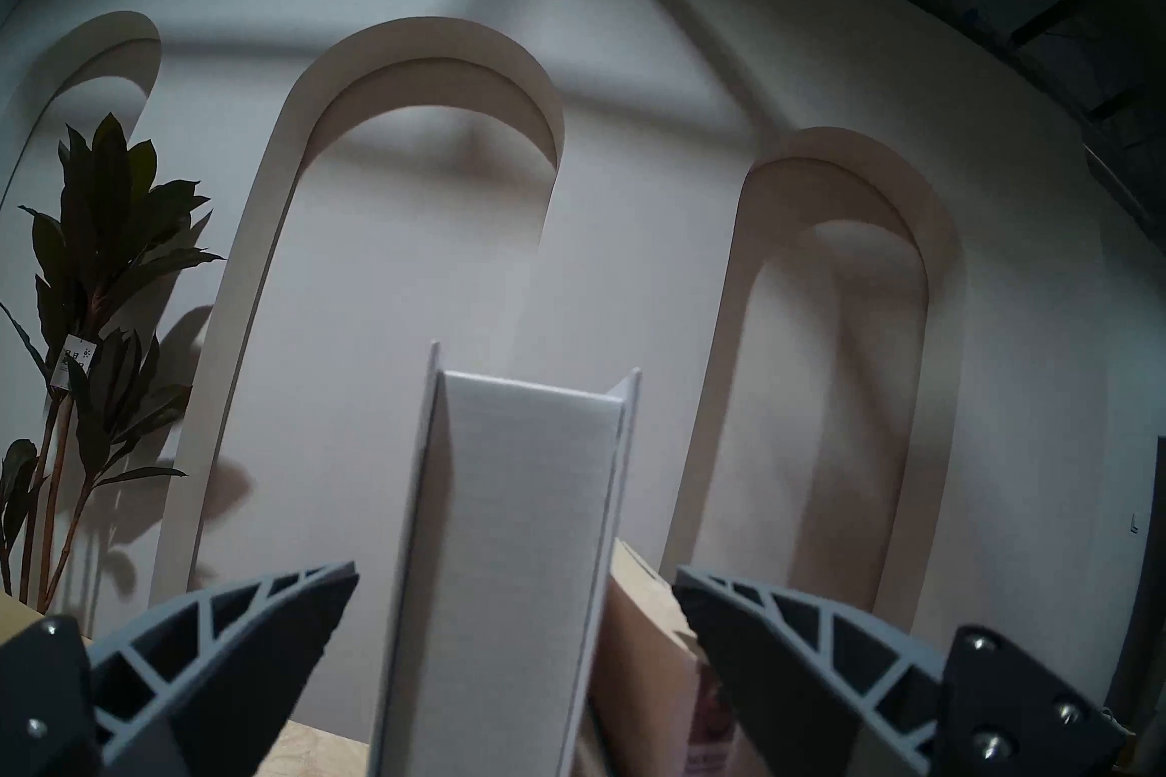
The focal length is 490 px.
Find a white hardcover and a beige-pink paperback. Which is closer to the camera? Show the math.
White hardcover: at (506, 560), depth ≈ 9.5 cm
Beige-pink paperback: at (651, 631), depth ≈ 12.9 cm
Comparison: 9.5 < 12.9
Closer: white hardcover
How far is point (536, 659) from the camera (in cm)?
9.4
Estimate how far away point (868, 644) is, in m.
0.070
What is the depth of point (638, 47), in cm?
127.4
